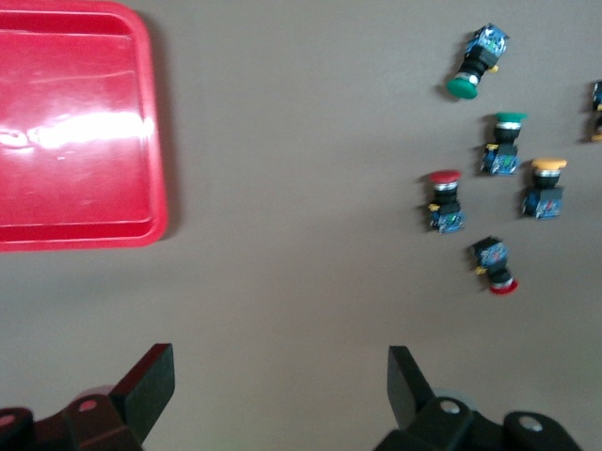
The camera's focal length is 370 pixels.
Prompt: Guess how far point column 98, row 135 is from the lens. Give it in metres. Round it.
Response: Around 0.42 m

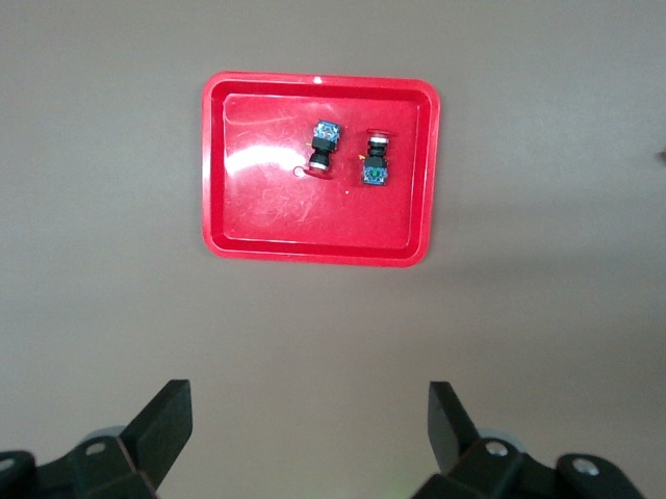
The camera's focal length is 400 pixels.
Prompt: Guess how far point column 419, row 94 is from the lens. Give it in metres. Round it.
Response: Around 0.56 m

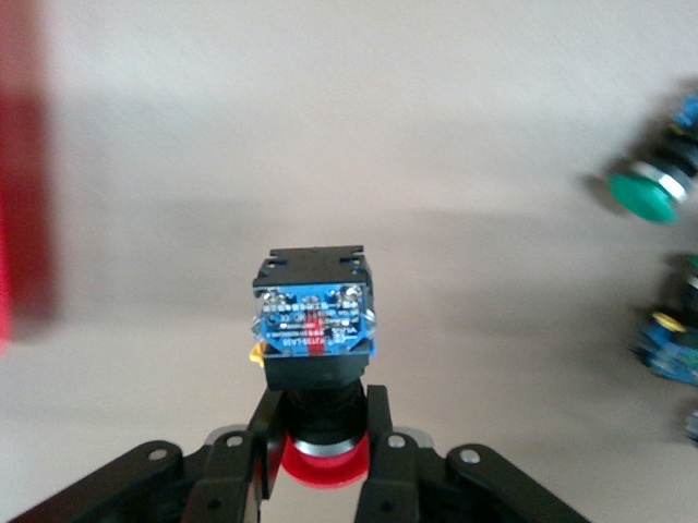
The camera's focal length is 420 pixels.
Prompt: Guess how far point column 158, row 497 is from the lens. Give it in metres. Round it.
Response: Around 0.10 m

